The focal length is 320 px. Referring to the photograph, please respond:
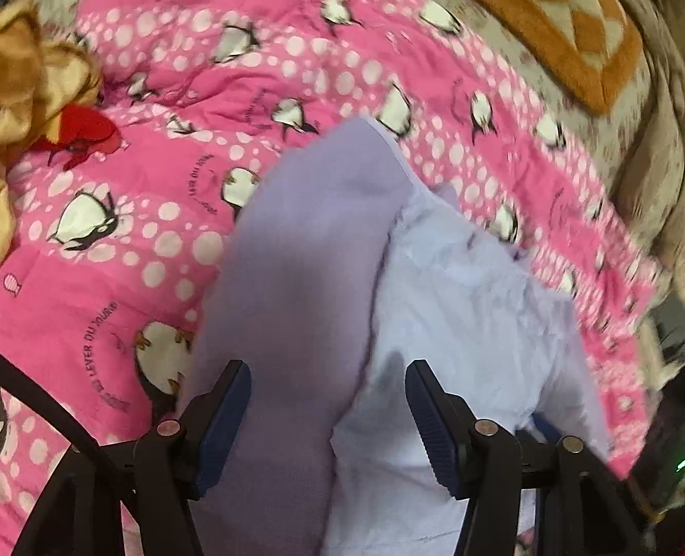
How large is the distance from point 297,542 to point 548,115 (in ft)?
1.481

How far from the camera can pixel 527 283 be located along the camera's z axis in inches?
10.31

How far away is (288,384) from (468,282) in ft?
0.432

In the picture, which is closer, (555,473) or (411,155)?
(555,473)

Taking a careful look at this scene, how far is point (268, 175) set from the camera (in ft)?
0.563

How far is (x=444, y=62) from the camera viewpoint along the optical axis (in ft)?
0.830

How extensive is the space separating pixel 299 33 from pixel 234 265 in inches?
9.02

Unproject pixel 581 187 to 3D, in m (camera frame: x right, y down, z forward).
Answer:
(0.309, -0.118, 0.307)

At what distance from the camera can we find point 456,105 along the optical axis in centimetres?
27.4

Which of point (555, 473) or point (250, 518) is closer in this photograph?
point (555, 473)

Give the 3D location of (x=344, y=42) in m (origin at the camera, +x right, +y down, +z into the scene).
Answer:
(0.004, -0.210, 0.223)

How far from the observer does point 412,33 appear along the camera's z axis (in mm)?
236

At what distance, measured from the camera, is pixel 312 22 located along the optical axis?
0.222 m

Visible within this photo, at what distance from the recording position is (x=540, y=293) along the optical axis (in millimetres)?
273

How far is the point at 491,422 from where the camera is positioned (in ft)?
0.238

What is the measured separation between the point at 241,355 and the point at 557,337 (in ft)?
0.999

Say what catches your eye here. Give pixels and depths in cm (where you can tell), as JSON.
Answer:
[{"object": "orange checked blanket", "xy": [549, 8]}, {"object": "jacket", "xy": [380, 310], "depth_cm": 14.4}]

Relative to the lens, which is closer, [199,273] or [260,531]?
[260,531]
